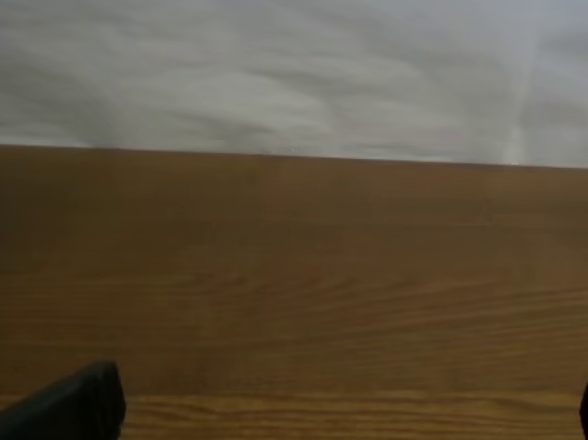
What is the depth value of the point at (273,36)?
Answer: 0.578 m.
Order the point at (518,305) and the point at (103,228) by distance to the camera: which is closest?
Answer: The point at (518,305).
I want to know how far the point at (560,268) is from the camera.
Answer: 0.427 m.
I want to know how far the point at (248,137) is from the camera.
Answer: 0.646 m.
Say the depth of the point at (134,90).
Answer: 0.624 m.
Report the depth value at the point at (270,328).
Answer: 0.361 m.
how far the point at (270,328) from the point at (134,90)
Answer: 0.403 m.
